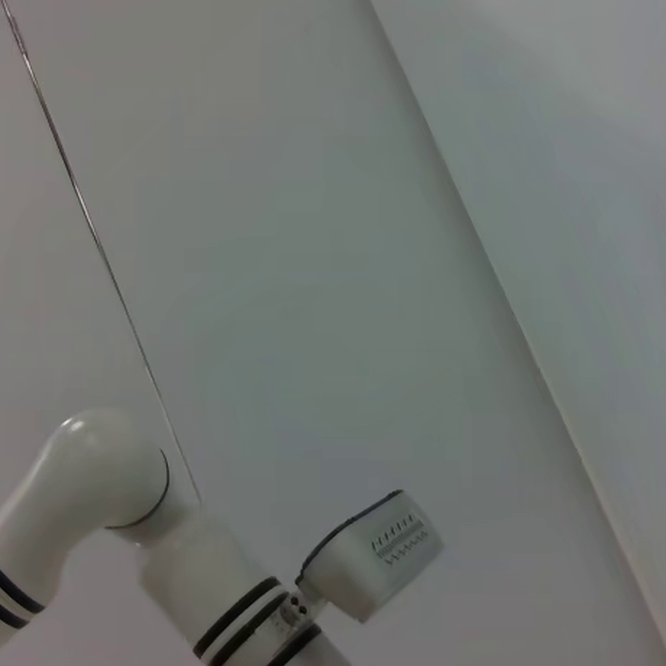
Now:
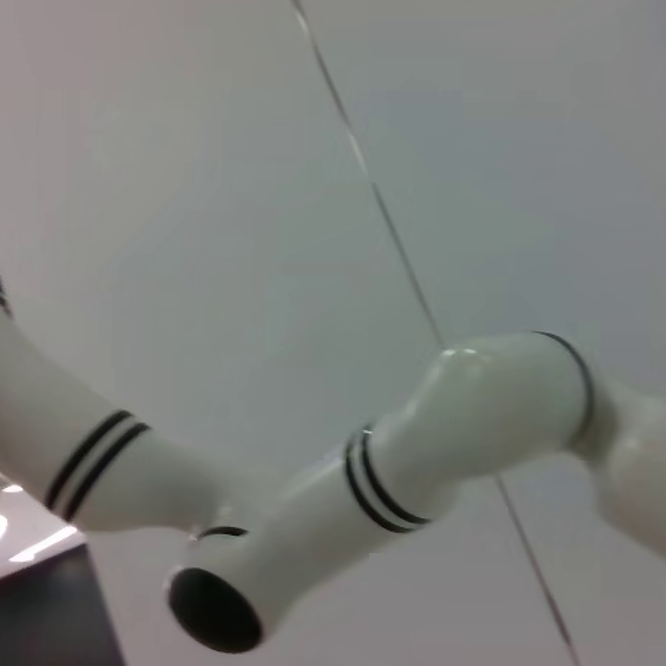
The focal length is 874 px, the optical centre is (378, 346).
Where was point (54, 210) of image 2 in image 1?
out of view
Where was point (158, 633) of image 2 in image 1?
out of view
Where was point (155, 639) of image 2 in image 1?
out of view
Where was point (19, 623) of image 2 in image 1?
out of view
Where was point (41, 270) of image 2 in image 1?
out of view
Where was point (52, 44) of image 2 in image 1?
out of view
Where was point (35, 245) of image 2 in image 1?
out of view
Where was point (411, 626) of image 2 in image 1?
out of view
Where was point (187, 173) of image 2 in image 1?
out of view
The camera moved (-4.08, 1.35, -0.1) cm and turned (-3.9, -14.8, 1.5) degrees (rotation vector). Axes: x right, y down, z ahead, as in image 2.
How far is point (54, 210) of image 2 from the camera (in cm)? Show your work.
Match in image 1: out of view, so can't triangulate
Depth by eye ≈ 100.2 cm
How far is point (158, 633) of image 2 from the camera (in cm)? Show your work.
Match in image 1: out of view, so can't triangulate
Depth by eye ≈ 94.4 cm
